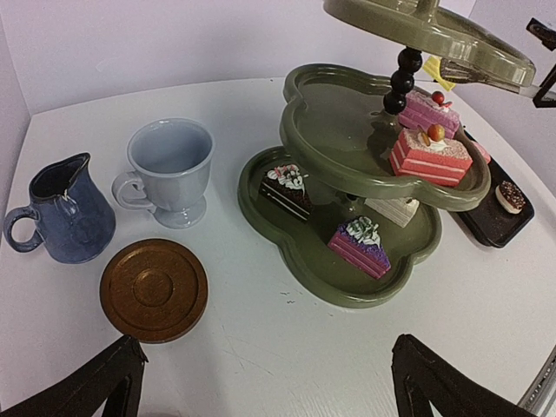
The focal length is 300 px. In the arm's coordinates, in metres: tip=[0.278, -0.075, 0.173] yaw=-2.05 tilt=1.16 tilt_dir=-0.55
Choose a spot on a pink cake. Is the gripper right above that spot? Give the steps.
Pink cake: at (440, 162)
Spot straight below the gripper: (237, 391)
Offset right in the image ~ 0.141 m
Offset up in the image ~ 0.141 m
Image right, in the arm's axes = (cos(yaw), sin(yaw)) = (cos(-2.05), sin(-2.05)) = (-0.461, -0.887)
Image up, in the arm's axes = (-sin(yaw), cos(yaw)) = (0.887, -0.461)
Move = offset right * image right + offset up * image up = 0.141 * (-0.461, -0.887) + 0.141 * (0.887, -0.461) = (0.060, -0.190) m
Target = tip + move = (0.278, -0.075) + (0.060, -0.190) = (0.338, -0.265) m
Length of the move = sqrt(0.060**2 + (-0.190)**2) = 0.199 m
Lined up (within 0.02 m)? 0.199 >= 0.02, so no
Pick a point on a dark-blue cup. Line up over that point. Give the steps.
Dark-blue cup: at (74, 217)
Spot straight below the gripper: (237, 391)
Offset right in the image ~ -0.173 m
Offset up in the image ~ 0.129 m
Image right, in the arm's axes = (cos(yaw), sin(yaw)) = (cos(-2.05), sin(-2.05)) = (-0.461, -0.887)
Image up, in the arm's axes = (-sin(yaw), cos(yaw)) = (0.887, -0.461)
Move = offset right * image right + offset up * image up = -0.173 * (-0.461, -0.887) + 0.129 * (0.887, -0.461) = (0.194, 0.094) m
Target = tip + move = (0.278, -0.075) + (0.194, 0.094) = (0.472, 0.019) m
Length of the move = sqrt(0.194**2 + 0.094**2) = 0.216 m
Lined up to begin with (within 0.02 m)? 0.216 >= 0.02, so no
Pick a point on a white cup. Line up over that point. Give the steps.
White cup: at (170, 151)
Spot straight below the gripper: (237, 391)
Offset right in the image ~ -0.093 m
Offset up in the image ~ 0.227 m
Image right, in the arm's axes = (cos(yaw), sin(yaw)) = (cos(-2.05), sin(-2.05)) = (-0.461, -0.887)
Image up, in the arm's axes = (-sin(yaw), cos(yaw)) = (0.887, -0.461)
Move = offset right * image right + offset up * image up = -0.093 * (-0.461, -0.887) + 0.227 * (0.887, -0.461) = (0.244, -0.022) m
Target = tip + move = (0.278, -0.075) + (0.244, -0.022) = (0.522, -0.097) m
Length of the move = sqrt(0.244**2 + (-0.022)**2) = 0.245 m
Lined up to begin with (within 0.02 m)? 0.245 >= 0.02, so no
